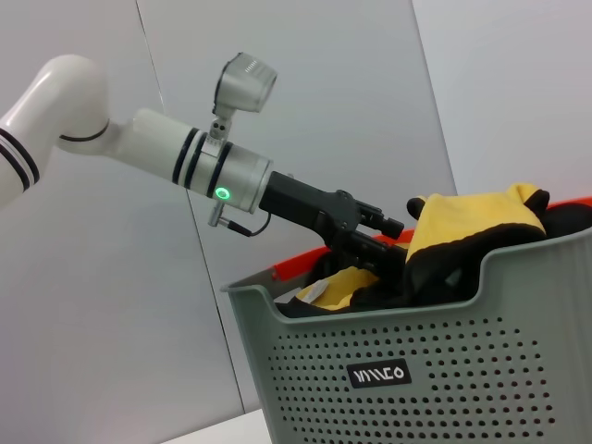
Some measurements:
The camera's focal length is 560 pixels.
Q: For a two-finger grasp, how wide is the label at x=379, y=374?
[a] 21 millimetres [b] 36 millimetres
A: [a] 21 millimetres
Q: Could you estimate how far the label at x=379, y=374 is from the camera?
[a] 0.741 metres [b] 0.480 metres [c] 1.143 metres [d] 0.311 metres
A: [b] 0.480 metres
